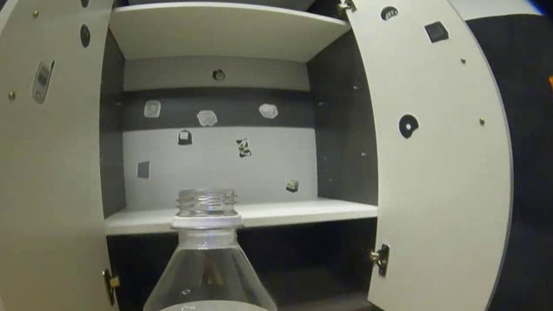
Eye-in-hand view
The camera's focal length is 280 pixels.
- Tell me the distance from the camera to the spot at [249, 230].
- about 605 mm
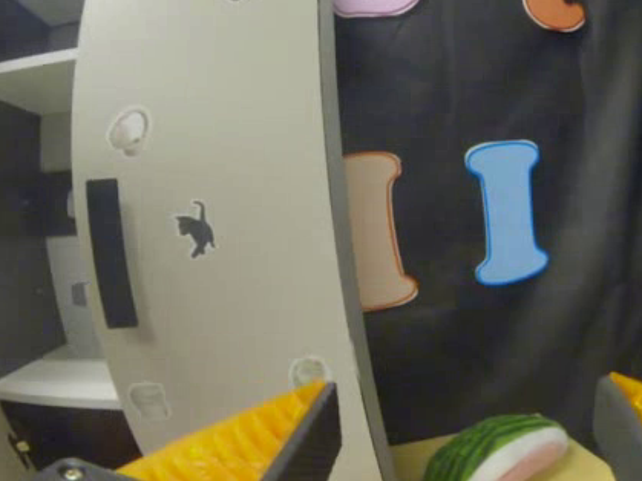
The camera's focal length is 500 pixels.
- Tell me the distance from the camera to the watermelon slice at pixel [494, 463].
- about 724 mm
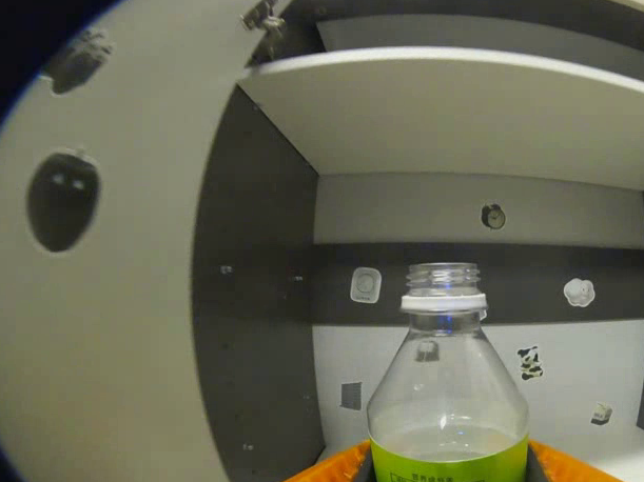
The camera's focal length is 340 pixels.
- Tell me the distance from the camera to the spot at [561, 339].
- about 325 mm
